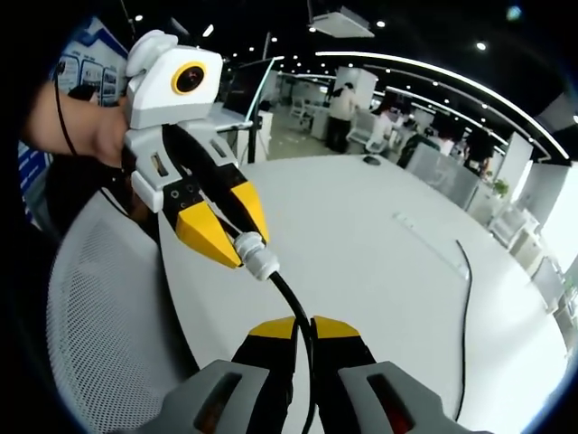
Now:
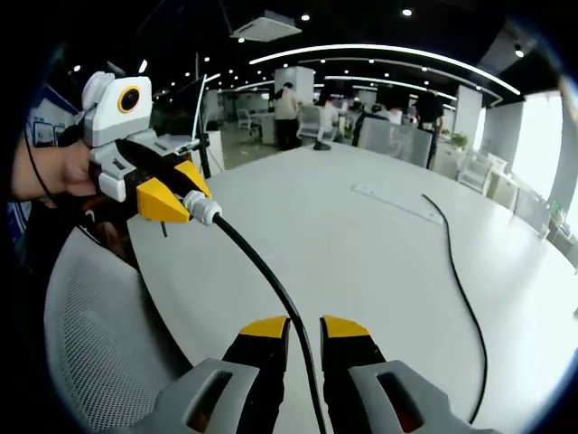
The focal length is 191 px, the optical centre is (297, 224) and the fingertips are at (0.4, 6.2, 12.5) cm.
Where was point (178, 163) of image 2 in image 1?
[236, 183]
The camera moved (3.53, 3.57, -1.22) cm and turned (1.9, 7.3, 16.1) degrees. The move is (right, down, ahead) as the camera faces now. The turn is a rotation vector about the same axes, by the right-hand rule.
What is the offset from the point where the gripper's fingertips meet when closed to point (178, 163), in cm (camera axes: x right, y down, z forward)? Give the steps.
Match in image 1: (236, 183)
Lens distortion: too large to triangulate
Depth ≈ 14.3 cm
Right of the camera ≈ -10.9 cm
Down from the camera ≈ -5.6 cm
From the fingertips = (right, down, depth) - fingertips = (-10.9, -5.6, 14.3) - (0.4, 6.2, 12.5) = (-11.3, -11.8, 1.8) cm
If I closed now, would that point be between the fingertips? no
